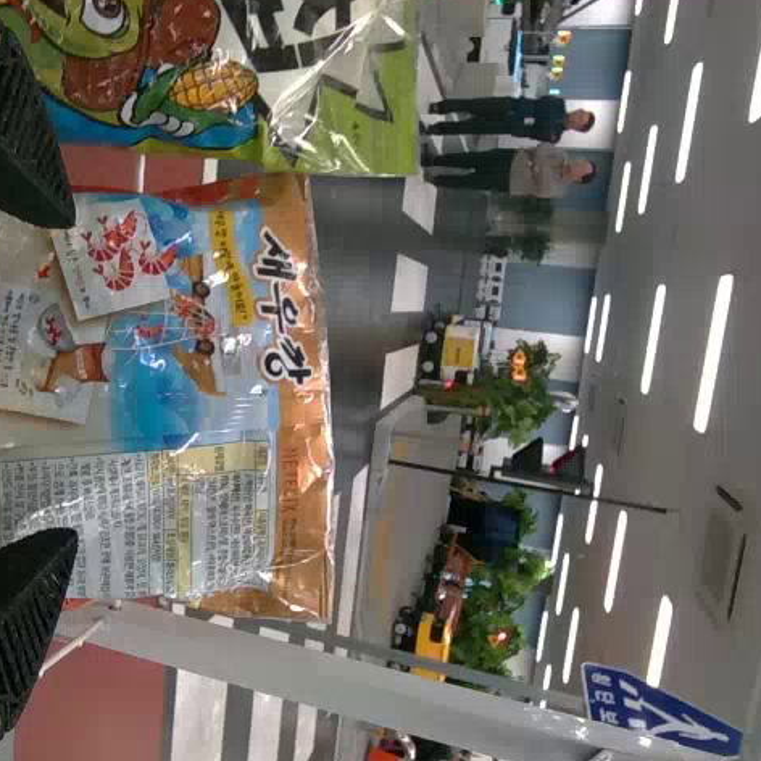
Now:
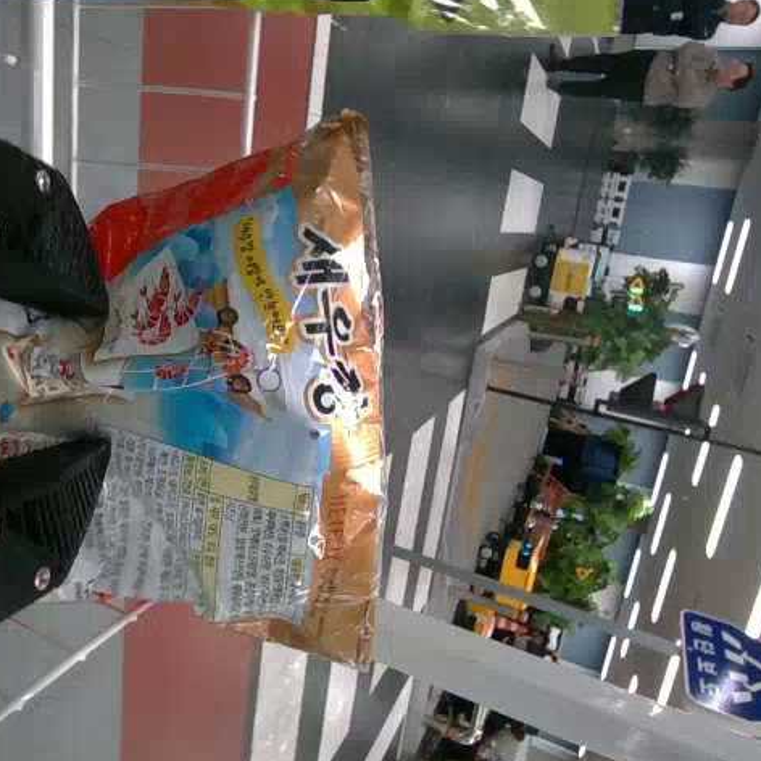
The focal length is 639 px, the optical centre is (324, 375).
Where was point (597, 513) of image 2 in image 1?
[503, 578]
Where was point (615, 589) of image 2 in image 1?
[526, 653]
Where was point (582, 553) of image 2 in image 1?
[493, 620]
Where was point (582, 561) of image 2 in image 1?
[493, 628]
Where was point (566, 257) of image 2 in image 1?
[454, 333]
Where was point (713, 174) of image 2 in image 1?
[575, 256]
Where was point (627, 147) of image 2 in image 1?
[500, 232]
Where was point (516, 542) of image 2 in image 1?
[429, 615]
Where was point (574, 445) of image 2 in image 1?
[476, 513]
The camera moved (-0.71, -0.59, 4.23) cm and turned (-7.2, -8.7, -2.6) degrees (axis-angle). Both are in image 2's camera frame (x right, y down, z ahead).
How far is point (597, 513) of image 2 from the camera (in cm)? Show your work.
In image 1: (503, 578)
Lens distortion: small
Without the rotation = (503, 578) rotated by (7.2, 8.7, 2.6) degrees = (597, 511)
Parallax in y = 511 - 513 = -2 px, too small to triangulate
Estimated depth ≈ 843.5 cm
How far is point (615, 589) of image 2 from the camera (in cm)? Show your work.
In image 1: (526, 653)
Lens distortion: small
Without the rotation = (526, 653) rotated by (7.2, 8.7, 2.6) degrees = (615, 586)
Parallax in y = 586 - 589 = -3 px, too small to triangulate
Estimated depth ≈ 789.3 cm
